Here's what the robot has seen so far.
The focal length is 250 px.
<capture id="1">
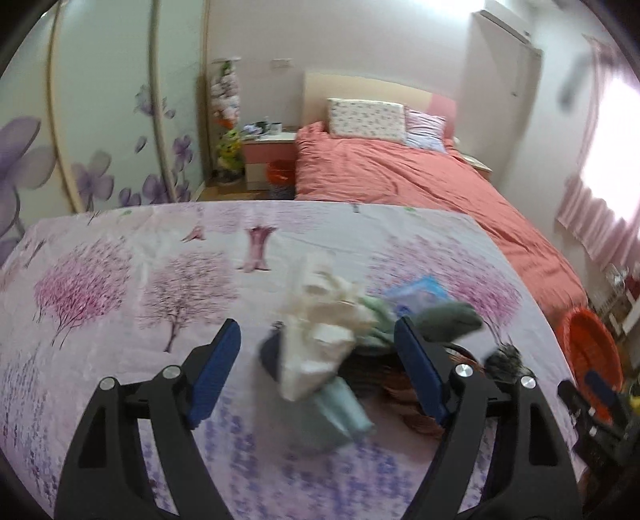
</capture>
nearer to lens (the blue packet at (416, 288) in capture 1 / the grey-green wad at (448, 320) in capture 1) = grey-green wad
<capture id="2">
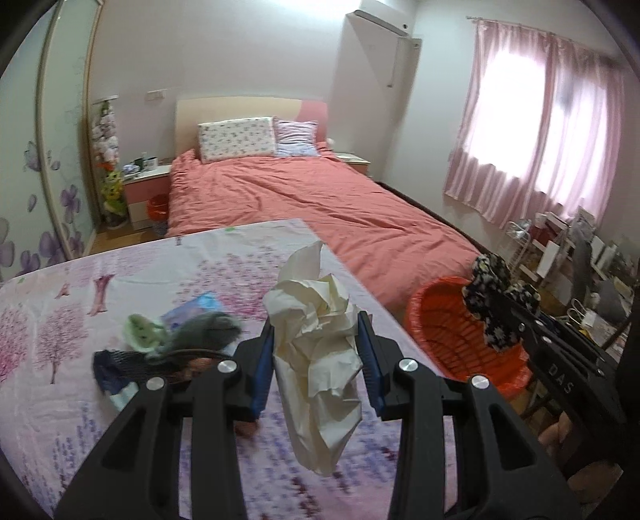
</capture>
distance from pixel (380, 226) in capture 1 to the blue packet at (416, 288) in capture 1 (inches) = 7.0
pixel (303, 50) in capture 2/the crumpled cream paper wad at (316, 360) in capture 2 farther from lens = pixel (303, 50) in capture 2
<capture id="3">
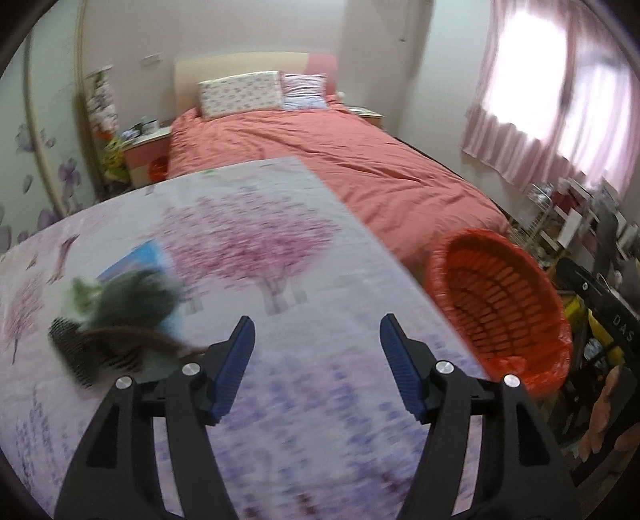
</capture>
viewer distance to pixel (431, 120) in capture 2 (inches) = 92.0
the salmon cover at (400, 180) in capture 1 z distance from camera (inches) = 48.8
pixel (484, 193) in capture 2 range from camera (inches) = 78.0
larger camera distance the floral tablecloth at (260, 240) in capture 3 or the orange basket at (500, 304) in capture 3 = orange basket
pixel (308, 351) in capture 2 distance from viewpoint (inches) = 3.8
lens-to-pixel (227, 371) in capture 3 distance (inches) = 3.1
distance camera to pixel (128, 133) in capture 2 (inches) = 55.7
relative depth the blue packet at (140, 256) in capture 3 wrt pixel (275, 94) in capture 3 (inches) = -58.3
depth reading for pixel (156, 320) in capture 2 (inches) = 10.4
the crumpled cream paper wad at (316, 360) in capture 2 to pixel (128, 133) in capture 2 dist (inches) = 93.7
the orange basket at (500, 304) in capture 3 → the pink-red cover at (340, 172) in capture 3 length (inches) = 31.7
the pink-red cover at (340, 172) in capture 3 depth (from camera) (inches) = 38.9
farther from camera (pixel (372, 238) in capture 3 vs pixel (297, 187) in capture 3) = pixel (297, 187) in capture 3
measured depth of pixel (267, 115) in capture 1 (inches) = 73.7
